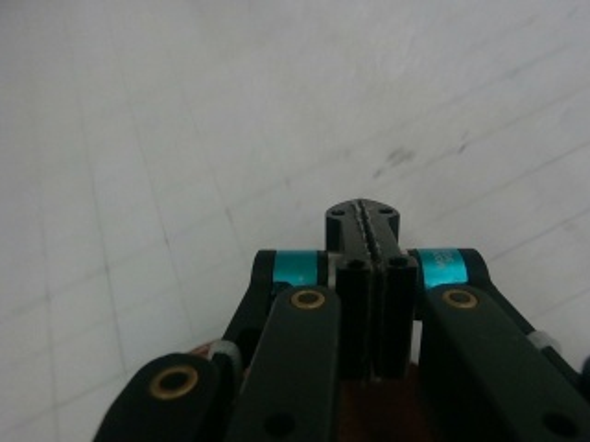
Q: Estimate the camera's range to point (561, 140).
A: about 0.13 m
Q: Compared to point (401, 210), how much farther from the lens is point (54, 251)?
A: about 0.03 m
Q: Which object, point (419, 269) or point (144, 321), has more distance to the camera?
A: point (144, 321)
